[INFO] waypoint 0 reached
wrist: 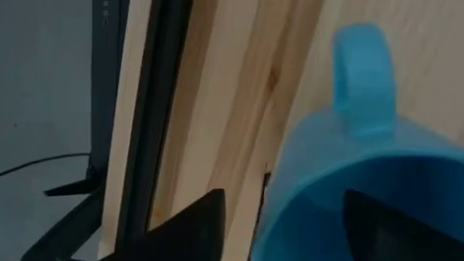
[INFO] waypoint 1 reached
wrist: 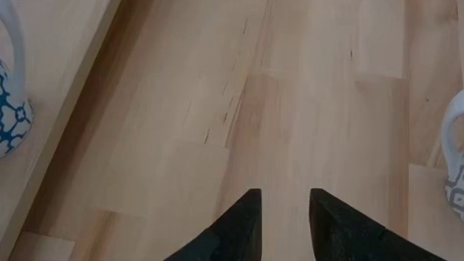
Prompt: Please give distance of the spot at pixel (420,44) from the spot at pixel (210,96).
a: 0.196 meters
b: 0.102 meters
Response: a

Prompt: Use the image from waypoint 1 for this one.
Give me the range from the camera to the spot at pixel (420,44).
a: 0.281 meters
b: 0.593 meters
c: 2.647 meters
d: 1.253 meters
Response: a

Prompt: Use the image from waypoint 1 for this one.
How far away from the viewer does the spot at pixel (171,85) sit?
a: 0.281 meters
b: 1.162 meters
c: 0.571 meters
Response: a

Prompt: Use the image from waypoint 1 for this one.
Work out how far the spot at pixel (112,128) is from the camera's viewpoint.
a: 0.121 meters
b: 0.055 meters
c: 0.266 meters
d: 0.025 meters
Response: c

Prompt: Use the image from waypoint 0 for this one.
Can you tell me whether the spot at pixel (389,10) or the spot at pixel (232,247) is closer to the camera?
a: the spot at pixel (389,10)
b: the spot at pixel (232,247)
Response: a

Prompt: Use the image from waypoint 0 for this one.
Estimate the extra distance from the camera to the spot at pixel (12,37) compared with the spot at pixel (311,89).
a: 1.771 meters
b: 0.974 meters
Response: b

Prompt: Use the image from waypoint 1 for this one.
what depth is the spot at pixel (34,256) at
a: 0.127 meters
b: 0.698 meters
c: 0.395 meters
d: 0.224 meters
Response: d

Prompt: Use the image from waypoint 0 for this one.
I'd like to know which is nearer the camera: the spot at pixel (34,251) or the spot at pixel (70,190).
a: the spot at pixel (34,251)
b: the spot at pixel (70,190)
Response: a

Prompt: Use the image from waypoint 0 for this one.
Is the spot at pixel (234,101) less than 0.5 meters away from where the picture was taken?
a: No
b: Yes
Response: b

